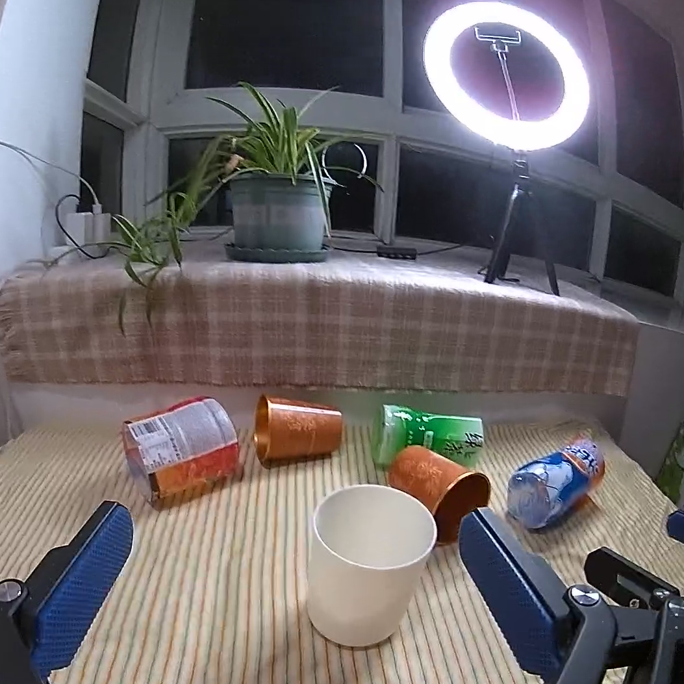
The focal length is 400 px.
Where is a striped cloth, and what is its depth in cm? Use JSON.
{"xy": [193, 602], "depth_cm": 26.4}
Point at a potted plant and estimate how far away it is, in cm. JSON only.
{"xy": [277, 209], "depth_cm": 47.0}
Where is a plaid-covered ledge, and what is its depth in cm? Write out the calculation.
Location: (317, 322)
Edge pixels: (314, 387), (317, 265)
Size in the image = √((317 - 314)² + (387 - 265)²) = 122 px
Physical size ≈ 14.1 cm
Depth = focal length · physical size / size in the image = 400 · 14.1 / 122 = 46.2 cm
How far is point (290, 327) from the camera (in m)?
0.44
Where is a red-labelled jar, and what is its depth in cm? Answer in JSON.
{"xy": [183, 452], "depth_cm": 34.4}
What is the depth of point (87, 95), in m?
0.55
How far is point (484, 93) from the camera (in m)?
0.40
